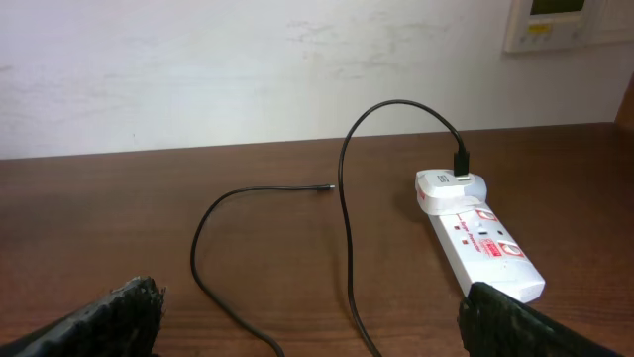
The spot at pixel [356, 234] and the spot at pixel [418, 113]: which of them is farther from the lens?
=> The spot at pixel [418, 113].
How far does the spot at pixel [38, 29] lie from the point of view of this shot? (in cm)
=> Roughly 52.8 cm.
Compute the depth of the spot at pixel [237, 15] in camera coordinates. (in cm)
=> It's about 51.8 cm away.
What's the camera depth reading for the spot at pixel [535, 333]? (in cm)
=> Approximately 6.6 cm.
What's the camera's distance to the spot at pixel [188, 309]? (in cm)
=> Roughly 29.8 cm.
Would the spot at pixel [512, 24] be more than 90 cm from the camera in this shot? Answer yes or no.
=> no
